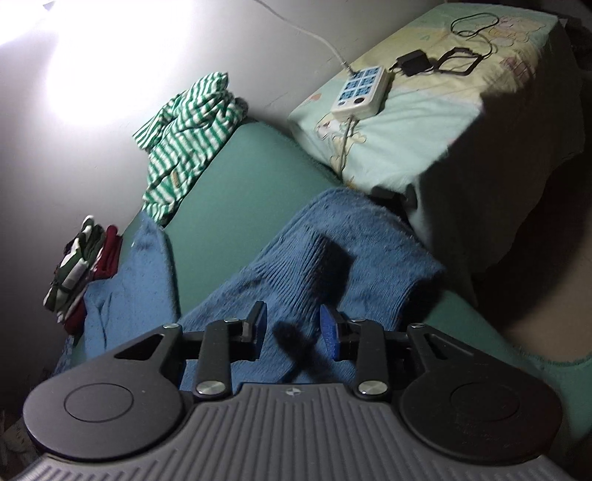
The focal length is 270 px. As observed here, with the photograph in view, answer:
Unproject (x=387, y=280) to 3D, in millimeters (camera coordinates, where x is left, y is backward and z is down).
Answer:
(-50, -141, 23)

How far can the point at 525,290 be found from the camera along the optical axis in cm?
58.7

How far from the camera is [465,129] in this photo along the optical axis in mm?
325

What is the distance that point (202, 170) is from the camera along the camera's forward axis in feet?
1.545

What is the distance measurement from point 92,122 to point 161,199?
0.335 metres

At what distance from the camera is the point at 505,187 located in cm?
41.8

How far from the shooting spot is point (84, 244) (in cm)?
50.3

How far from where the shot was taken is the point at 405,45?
0.555 meters

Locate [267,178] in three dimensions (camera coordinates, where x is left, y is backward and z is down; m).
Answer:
(0.031, -0.315, -0.070)

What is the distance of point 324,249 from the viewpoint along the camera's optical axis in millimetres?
165

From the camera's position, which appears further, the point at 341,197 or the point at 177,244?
the point at 177,244

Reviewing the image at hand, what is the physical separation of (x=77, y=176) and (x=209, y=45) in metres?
0.483

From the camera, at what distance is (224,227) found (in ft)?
1.036

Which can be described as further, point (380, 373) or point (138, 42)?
point (138, 42)

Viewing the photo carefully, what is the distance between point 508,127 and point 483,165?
0.346 feet

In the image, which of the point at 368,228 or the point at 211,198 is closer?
the point at 368,228

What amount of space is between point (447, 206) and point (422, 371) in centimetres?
39.1
